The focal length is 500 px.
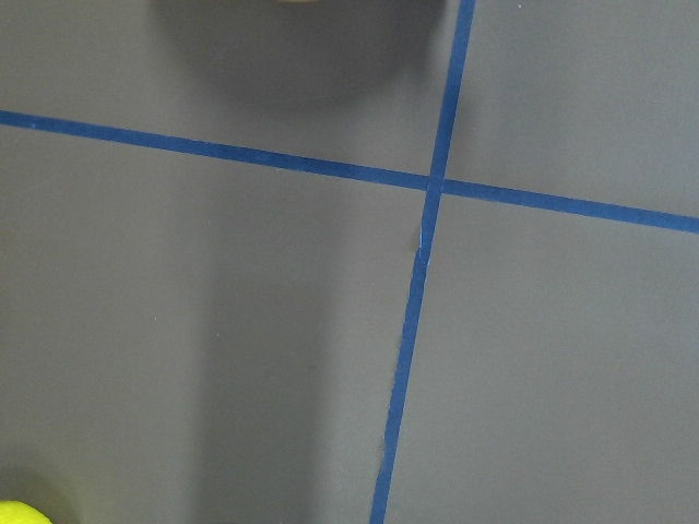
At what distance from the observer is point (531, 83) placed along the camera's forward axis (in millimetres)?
337

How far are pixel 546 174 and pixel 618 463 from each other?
0.204 meters

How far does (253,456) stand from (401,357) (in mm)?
127

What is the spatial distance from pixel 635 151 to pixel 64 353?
1.382ft

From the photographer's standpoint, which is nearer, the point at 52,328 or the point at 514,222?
the point at 514,222

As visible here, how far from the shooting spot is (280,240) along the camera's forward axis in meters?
0.353

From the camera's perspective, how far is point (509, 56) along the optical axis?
33.8 centimetres

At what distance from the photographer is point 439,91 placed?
13.44 inches

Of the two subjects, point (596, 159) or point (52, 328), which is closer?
point (596, 159)

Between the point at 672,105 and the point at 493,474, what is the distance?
277 mm

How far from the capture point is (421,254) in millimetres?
347

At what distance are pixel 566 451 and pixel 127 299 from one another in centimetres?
32.5

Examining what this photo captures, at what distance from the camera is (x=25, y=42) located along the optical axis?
0.358 meters

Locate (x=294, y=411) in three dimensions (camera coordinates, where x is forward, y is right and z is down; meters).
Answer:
(0.357, -0.040, 0.107)

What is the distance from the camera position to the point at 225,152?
352 mm

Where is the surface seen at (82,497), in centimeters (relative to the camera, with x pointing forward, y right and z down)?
(36.9, -19.7, 17.4)

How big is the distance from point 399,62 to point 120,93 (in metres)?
0.196

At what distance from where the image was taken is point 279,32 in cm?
34.6

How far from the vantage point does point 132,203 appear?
35.8cm

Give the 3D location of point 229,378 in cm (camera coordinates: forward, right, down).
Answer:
(35.9, -8.6, 8.4)
